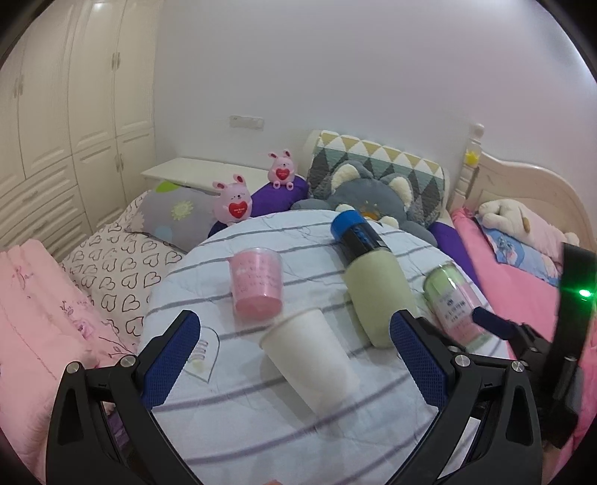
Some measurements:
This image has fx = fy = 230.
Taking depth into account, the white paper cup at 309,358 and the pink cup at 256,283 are 10.2 centimeters apart.
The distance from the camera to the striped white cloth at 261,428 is 15.8 centimeters.
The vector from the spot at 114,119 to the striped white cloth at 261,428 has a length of 194.1 centimeters.
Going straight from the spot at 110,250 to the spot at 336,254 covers 113.1 centimeters.
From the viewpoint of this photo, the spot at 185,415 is 15.4 centimeters away.
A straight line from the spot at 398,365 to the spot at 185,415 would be 23.8 centimeters long.
